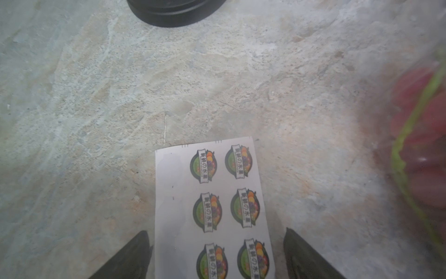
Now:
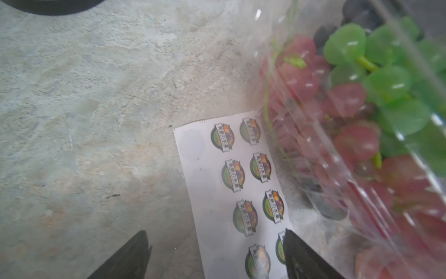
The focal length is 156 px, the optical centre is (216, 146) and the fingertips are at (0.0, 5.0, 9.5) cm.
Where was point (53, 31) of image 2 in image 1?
[167, 40]
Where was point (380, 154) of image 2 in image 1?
out of view
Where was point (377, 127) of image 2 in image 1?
out of view
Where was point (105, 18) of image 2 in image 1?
[210, 29]
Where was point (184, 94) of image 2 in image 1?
[277, 108]
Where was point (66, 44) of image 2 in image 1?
[175, 51]
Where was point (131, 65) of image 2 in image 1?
[227, 73]
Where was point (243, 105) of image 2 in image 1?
[350, 130]
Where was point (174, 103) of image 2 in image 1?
[264, 116]
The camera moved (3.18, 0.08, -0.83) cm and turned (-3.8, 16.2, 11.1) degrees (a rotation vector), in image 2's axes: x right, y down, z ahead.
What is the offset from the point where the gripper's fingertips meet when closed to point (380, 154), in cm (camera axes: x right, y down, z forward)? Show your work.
Same point in image 1: out of view, so can't triangulate
Depth by eye ≈ 8.2 cm
Right of the camera = (x - centre x) · depth / focal length = (380 - 216) · 8.2 / 156 = 8.6 cm
Down from the camera = (y - centre y) · depth / focal length = (154 - 146) · 8.2 / 156 = 0.4 cm
From the fingertips = (right, down, depth) - fingertips = (8.6, 0.4, 8.2) - (0.0, 5.0, 9.5) = (8.6, -4.6, -1.3) cm
Between the fingers? no
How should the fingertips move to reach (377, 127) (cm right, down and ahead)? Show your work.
Same point in image 1: out of view, so can't triangulate
Depth by eye ≈ 8.2 cm
Right of the camera = (x - centre x) · depth / focal length = (377 - 216) · 8.2 / 156 = 8.5 cm
Down from the camera = (y - centre y) · depth / focal length = (127 - 146) · 8.2 / 156 = -1.0 cm
From the fingertips = (right, down, depth) - fingertips = (8.5, -1.0, 8.2) - (0.0, 5.0, 9.5) = (8.5, -6.0, -1.3) cm
Between the fingers? no
